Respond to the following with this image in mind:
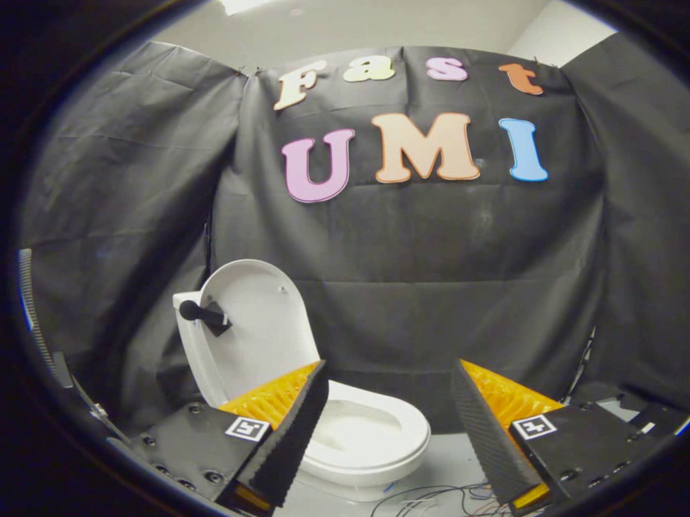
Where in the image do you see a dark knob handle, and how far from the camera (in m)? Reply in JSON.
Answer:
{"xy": [203, 316], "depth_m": 0.425}

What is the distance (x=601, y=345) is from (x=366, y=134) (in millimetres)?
1198

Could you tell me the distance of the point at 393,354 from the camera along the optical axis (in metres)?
0.769

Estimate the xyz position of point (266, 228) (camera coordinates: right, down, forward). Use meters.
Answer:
(-0.295, -0.129, 0.908)

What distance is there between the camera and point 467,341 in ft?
2.282

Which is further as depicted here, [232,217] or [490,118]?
[232,217]

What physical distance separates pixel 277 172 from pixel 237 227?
28.4 cm

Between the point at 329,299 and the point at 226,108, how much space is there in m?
1.086

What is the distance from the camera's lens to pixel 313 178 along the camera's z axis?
84.1 centimetres

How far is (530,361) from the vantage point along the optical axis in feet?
2.008

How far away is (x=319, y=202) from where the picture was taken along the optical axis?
83.5cm

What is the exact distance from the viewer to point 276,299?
0.672 metres

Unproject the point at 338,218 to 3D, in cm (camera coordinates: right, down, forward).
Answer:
(-2.4, -14.8, 81.4)

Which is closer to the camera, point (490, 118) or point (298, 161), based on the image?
point (490, 118)

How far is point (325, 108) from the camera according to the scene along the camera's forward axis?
31.68 inches

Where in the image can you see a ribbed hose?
(31, 312)

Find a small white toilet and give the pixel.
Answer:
(366,442)

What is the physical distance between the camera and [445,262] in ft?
2.338

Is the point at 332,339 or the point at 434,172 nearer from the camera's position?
the point at 434,172

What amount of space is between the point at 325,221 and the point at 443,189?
0.395 meters
